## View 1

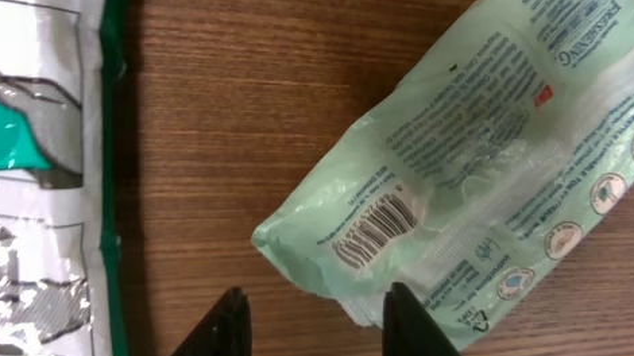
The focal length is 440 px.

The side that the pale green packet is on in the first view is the right.
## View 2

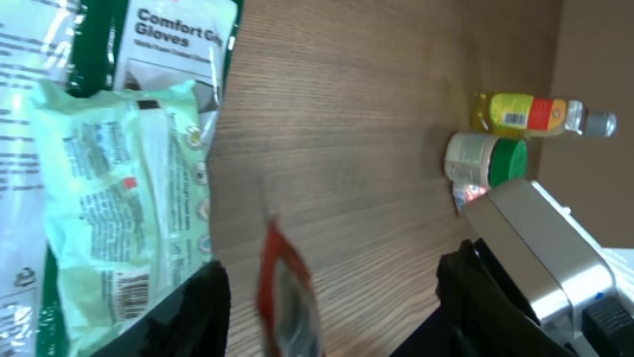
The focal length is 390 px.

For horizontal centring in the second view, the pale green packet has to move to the right.
